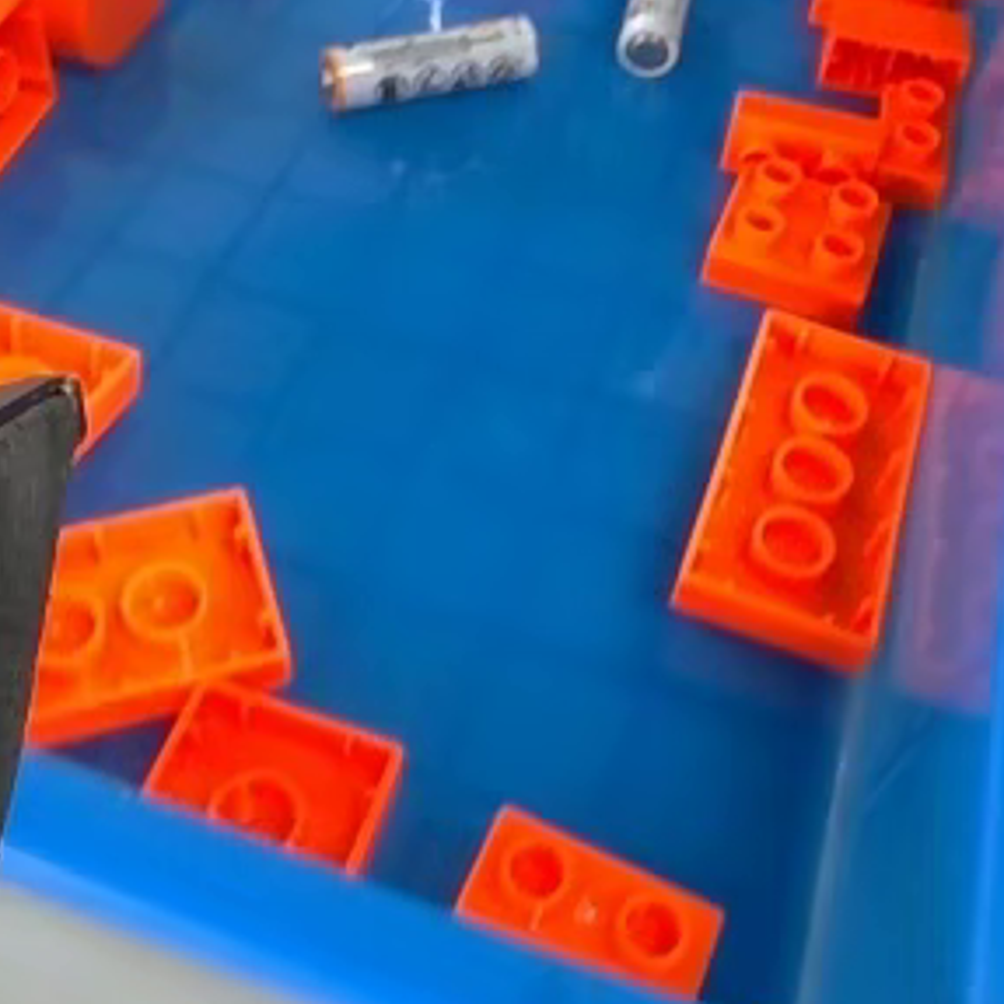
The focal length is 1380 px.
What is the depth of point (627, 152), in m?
0.285
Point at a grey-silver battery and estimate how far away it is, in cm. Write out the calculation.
Pixel: (481, 54)
Opposite edges: (321, 82), (535, 46)
Apparent size = sqrt((535 - 321)^2 + (82 - 46)^2) = 217 px
Physical size: about 4.6 cm
Depth = focal length * physical size / apparent size = 1380 * 4.6 / 217 = 29.3 cm
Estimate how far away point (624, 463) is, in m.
0.231
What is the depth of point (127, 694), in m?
0.186
